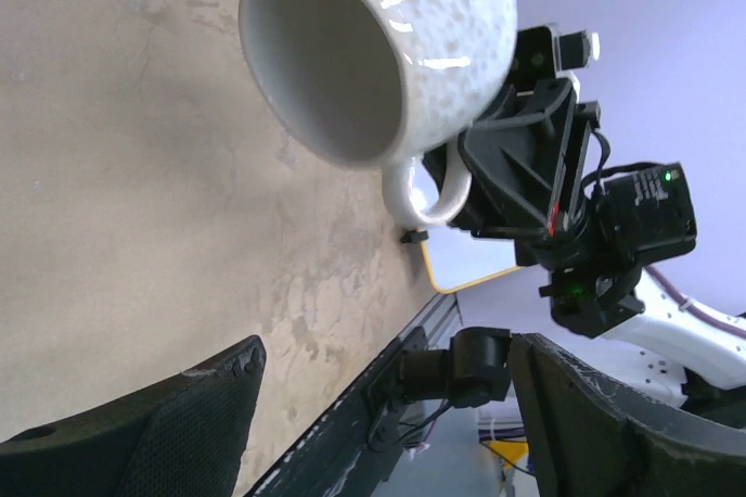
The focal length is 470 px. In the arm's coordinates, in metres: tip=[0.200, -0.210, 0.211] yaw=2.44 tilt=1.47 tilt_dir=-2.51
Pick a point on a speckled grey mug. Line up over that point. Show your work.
Speckled grey mug: pixel (381, 71)
Going straight down, the gripper lands at: (12, 394)
Error right in the picture ≈ -0.016 m, after correcting for the viewing angle (in raw pixels, the point is right of the landing spot)
Error up in the picture ≈ 0.108 m
Picture right, in the arm's axes = (cos(yaw), sin(yaw)) = (cos(2.44), sin(2.44)) = (-0.764, 0.645)
Picture up, in the arm's axes = (-sin(yaw), cos(yaw)) = (-0.645, -0.764)
Move = error right × picture right + error up × picture up = -0.016 × (-0.764, 0.645) + 0.108 × (-0.645, -0.764) = (-0.057, -0.093) m
Goal = tip + move = (0.200, -0.210) + (-0.057, -0.093) = (0.143, -0.303) m
Length of the move = √((-0.057)² + (-0.093)²) = 0.109 m
Lined up before the move (within 0.02 m)? 0.109 ≥ 0.02, so no
